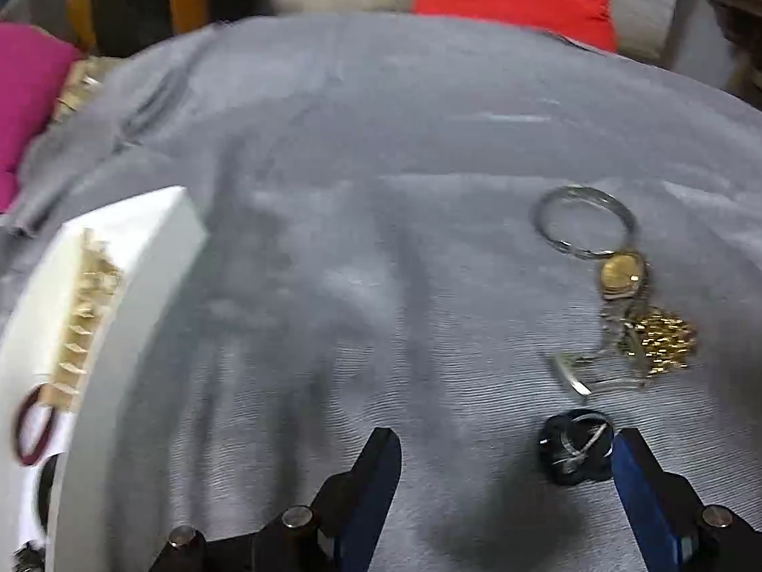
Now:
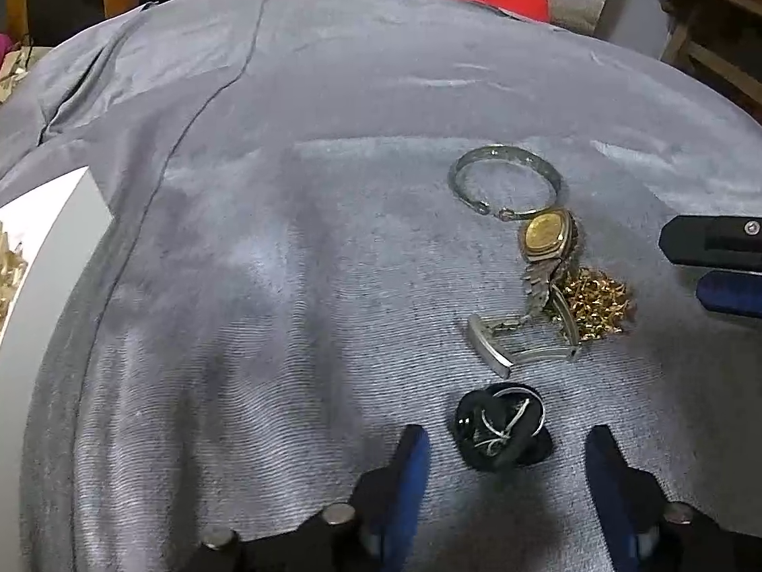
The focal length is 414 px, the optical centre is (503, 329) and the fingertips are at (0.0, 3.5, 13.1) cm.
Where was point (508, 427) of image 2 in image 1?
[584, 448]
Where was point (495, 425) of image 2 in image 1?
[573, 446]
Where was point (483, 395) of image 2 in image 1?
[563, 420]
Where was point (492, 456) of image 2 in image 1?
[569, 473]
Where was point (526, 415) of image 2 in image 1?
[600, 438]
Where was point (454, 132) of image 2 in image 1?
[533, 171]
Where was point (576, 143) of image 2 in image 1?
[648, 185]
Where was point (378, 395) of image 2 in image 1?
[470, 415]
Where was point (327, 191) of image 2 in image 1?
[415, 223]
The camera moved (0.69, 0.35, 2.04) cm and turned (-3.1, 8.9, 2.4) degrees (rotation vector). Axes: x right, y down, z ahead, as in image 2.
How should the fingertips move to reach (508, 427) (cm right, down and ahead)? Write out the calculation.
Match in image 1: (584, 448)
Lens distortion: too large to triangulate
Depth ≈ 12.7 cm
Right of the camera = (x − centre x) × depth ÷ focal length = (508 − 503) × 12.7 ÷ 414 = 0.2 cm
Down from the camera = (y − centre y) × depth ÷ focal length = (427 − 329) × 12.7 ÷ 414 = 3.0 cm
Offset = (right, down, depth) − fingertips = (0.2, 3.0, 12.7) − (0.0, 3.5, 13.1) = (0.2, -0.5, -0.4) cm
Would the fingertips close on that exact spot? yes
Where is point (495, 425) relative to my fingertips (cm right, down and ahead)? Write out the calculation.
Match in image 1: (573, 446)
Lens distortion: too large to triangulate
Depth ≈ 12.8 cm
Right of the camera = (x − centre x) × depth ÷ focal length = (495 − 503) × 12.8 ÷ 414 = -0.2 cm
Down from the camera = (y − centre y) × depth ÷ focal length = (425 − 329) × 12.8 ÷ 414 = 3.0 cm
Offset = (right, down, depth) − fingertips = (-0.2, 3.0, 12.8) − (0.0, 3.5, 13.1) = (-0.2, -0.5, -0.3) cm
Would the fingertips close on that exact spot? yes
